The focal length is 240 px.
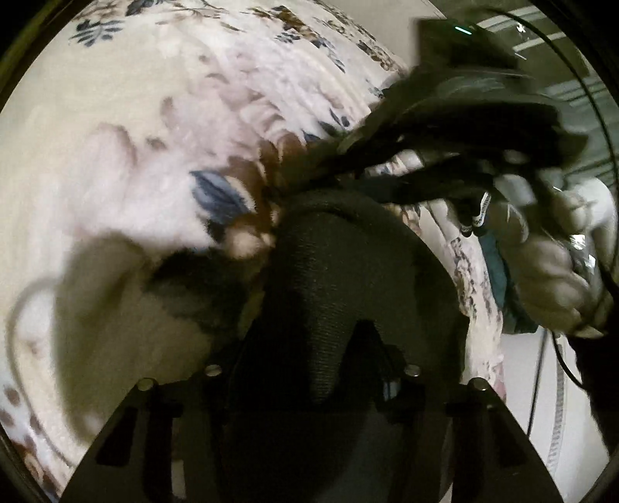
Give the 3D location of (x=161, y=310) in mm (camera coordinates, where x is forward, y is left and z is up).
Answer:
(92, 70, -23)

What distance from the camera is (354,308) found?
0.12m

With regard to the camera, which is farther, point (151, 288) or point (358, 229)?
point (358, 229)

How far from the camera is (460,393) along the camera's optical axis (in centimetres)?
6.4

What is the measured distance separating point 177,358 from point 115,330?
3.2 cm

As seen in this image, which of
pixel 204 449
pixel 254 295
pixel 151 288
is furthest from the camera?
pixel 254 295

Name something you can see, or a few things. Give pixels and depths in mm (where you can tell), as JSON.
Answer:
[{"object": "floral bed cover", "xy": [155, 136]}, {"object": "small black garment", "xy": [333, 279], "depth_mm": 119}]

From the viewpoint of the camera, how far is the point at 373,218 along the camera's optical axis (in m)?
0.15

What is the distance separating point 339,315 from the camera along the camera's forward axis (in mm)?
114

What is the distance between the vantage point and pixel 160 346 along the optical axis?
0.287 feet

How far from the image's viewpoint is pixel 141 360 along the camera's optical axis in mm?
79

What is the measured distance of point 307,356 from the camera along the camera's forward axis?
0.10 meters

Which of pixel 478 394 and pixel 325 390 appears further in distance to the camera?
pixel 325 390

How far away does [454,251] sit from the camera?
0.44 metres

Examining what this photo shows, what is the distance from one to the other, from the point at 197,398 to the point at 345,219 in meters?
0.12

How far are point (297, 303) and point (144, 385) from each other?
0.08m

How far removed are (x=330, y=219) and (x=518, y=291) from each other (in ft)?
3.31

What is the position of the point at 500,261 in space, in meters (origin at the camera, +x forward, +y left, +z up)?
(0.693, -0.694, -0.006)
